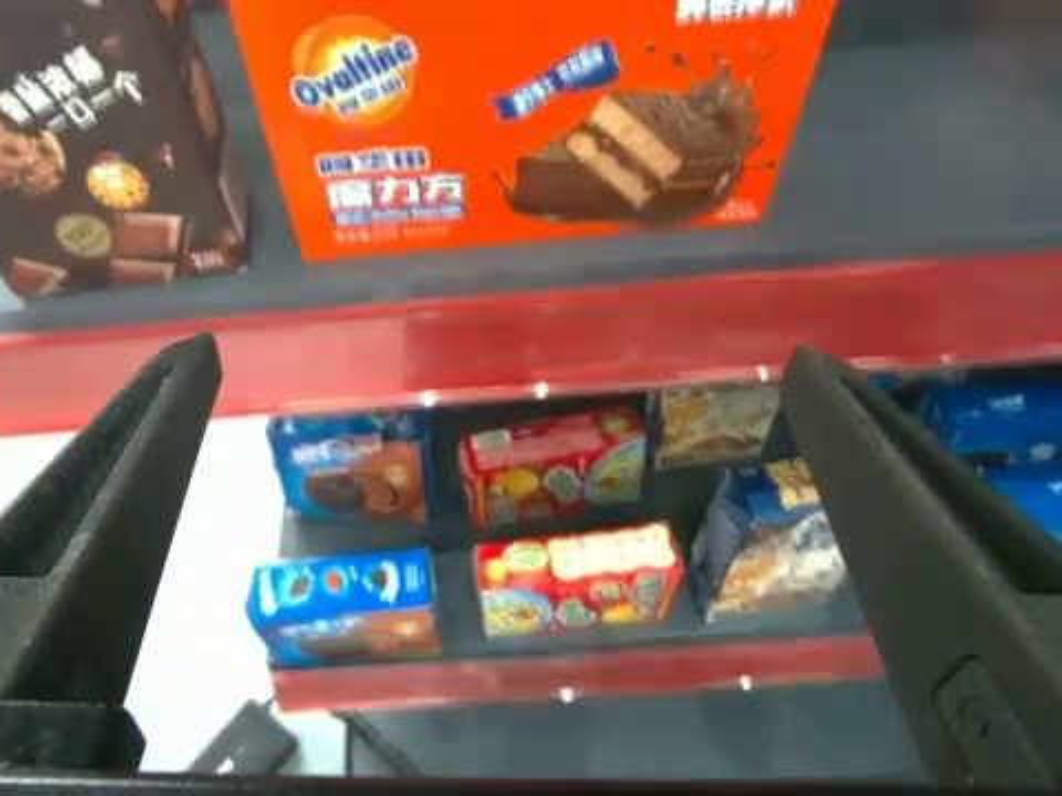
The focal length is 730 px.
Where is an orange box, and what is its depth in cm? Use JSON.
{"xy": [483, 122], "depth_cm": 22.9}
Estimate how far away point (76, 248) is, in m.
0.254
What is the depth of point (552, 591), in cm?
53.9
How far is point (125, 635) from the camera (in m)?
0.092
